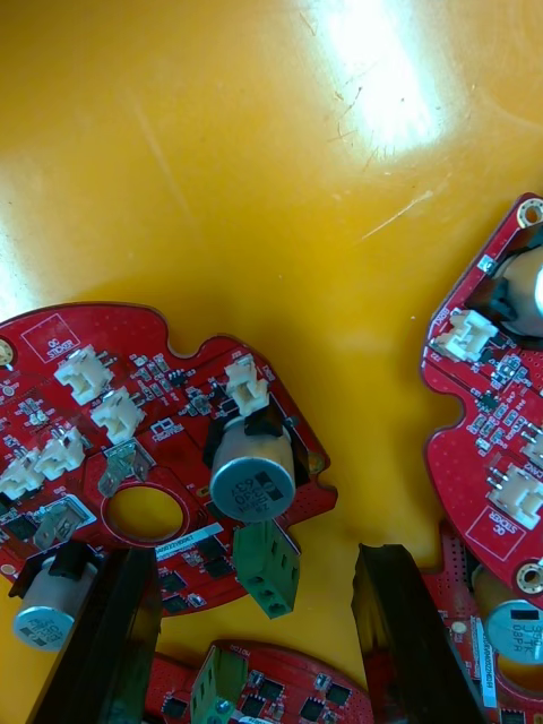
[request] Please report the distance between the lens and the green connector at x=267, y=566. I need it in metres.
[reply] 0.097 m.
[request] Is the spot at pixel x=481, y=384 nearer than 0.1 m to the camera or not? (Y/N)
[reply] Y.
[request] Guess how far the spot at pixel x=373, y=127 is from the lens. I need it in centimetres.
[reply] Somewhere near 8.4 cm.
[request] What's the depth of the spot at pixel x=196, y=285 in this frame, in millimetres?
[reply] Roughly 96 mm.
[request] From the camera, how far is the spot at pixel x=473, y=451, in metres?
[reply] About 0.083 m from the camera.
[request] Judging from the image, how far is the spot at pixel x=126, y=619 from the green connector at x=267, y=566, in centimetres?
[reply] About 3.1 cm.
